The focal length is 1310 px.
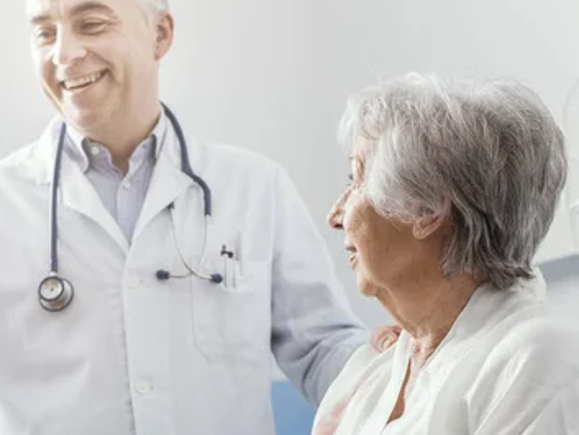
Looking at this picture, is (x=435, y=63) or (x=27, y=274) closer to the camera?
(x=27, y=274)

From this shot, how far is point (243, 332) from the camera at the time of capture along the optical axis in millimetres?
2453

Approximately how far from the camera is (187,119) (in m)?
3.33

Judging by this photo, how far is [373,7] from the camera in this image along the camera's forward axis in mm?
3379

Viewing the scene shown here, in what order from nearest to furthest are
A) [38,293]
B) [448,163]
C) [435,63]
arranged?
[448,163] → [38,293] → [435,63]

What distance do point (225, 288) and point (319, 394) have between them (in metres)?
0.27

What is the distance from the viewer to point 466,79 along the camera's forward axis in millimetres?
1600

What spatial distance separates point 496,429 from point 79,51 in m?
1.40

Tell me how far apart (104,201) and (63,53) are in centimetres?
30

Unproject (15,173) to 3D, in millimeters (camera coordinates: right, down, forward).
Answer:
(-546, -88, 2593)

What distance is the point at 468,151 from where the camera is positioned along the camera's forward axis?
1.55 metres

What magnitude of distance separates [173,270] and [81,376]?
0.87 feet

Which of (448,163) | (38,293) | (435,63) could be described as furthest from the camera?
(435,63)

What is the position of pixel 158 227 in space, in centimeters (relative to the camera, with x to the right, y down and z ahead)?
(-25, 2, 248)

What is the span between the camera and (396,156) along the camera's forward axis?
1.58 meters

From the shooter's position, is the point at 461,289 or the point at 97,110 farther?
the point at 97,110

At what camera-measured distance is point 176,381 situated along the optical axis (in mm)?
2394

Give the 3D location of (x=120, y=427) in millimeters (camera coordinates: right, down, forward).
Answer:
(-305, 379, 2349)

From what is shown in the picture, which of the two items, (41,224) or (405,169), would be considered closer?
(405,169)

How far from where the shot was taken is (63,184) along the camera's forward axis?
2524 millimetres

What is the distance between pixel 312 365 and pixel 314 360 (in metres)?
0.01

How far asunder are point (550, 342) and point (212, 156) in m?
1.37

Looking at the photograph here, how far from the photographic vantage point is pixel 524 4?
3.02m
